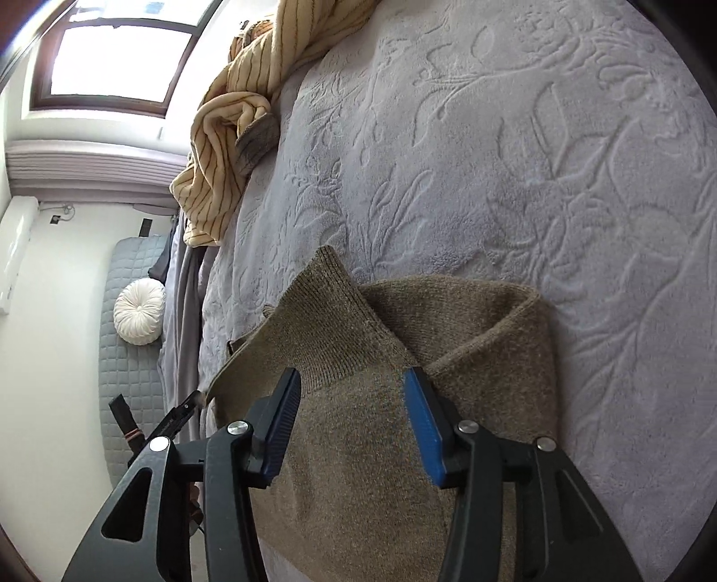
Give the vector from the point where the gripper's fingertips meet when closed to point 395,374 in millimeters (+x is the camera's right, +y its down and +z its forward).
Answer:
(22, 1, 15)

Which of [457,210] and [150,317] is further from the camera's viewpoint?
[150,317]

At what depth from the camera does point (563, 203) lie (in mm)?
80

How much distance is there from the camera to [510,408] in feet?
0.31

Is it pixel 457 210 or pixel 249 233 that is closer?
pixel 457 210

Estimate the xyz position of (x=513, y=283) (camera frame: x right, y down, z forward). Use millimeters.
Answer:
(68, -10, 103)

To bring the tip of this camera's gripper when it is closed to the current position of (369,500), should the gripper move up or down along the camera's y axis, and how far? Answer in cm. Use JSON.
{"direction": "down", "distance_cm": 8.8}

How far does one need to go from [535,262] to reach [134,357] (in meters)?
1.66

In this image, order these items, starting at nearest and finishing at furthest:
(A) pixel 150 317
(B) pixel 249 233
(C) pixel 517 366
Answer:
1. (C) pixel 517 366
2. (B) pixel 249 233
3. (A) pixel 150 317

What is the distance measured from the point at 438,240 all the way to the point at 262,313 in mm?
212

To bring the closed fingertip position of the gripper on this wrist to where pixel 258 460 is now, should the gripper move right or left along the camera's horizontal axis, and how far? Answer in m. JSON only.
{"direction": "left", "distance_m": 0.029}

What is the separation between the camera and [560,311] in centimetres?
8.6

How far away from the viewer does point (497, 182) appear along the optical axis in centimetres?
10.4

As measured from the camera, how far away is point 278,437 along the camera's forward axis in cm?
8.3

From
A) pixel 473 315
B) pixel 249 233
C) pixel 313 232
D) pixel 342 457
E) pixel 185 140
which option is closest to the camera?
pixel 473 315

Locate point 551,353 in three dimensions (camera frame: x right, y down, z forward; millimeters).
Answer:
(77, 19, 86)

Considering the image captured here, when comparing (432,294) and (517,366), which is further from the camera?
(432,294)

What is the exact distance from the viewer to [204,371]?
592mm

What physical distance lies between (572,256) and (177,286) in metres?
0.83

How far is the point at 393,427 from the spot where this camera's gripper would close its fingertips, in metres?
0.04

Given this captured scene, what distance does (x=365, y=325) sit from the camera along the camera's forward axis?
0.15 metres

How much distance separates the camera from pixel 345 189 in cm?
19.2

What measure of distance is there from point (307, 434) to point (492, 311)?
6.27 inches

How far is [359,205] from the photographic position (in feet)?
0.59

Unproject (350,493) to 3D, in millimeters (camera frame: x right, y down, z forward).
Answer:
(-2, 127, 157)

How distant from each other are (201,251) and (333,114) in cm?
58.3

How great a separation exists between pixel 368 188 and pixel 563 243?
0.13 meters
